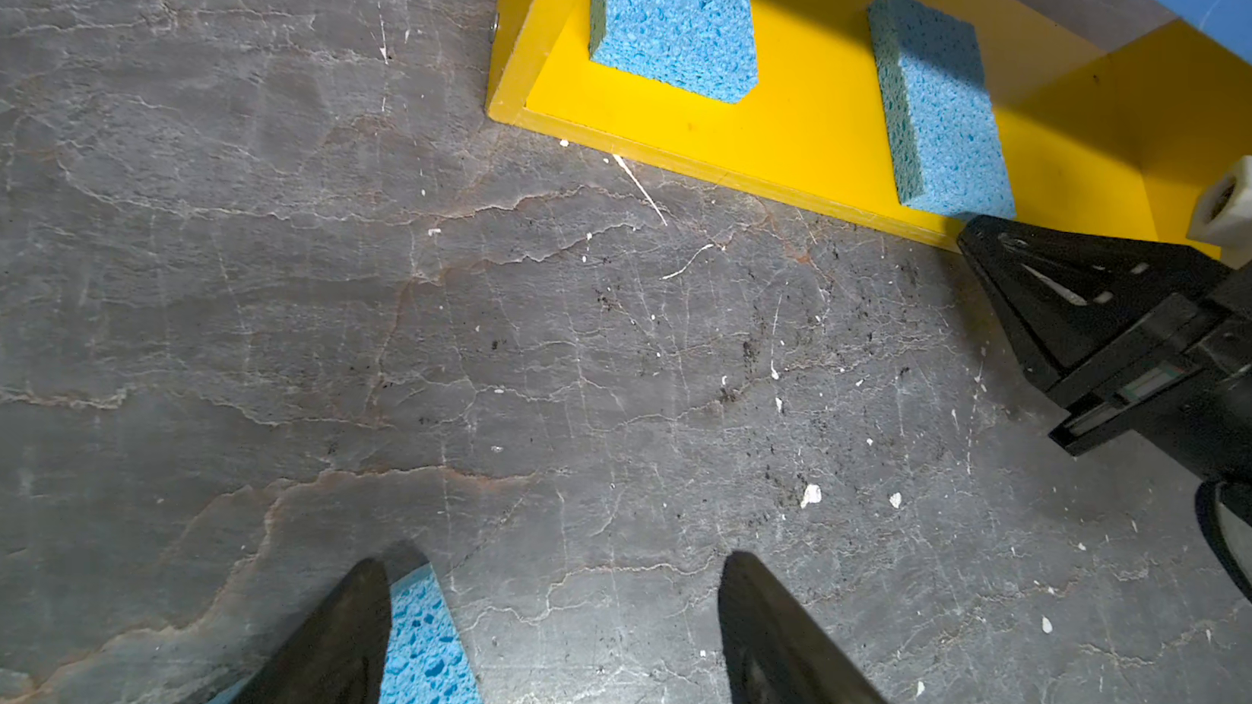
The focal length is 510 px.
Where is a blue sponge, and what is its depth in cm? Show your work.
Pixel: (950, 174)
Edges: (916, 1), (959, 216)
Apparent size = sqrt((959 - 916)^2 + (216 - 1)^2) = 219 px
True size: about 12.2 cm
Distance from the camera = focal length * true size / apparent size = 510 * 12.2 / 219 = 28.4 cm
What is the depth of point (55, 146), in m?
0.151
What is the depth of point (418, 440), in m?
0.169
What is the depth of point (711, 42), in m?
0.222
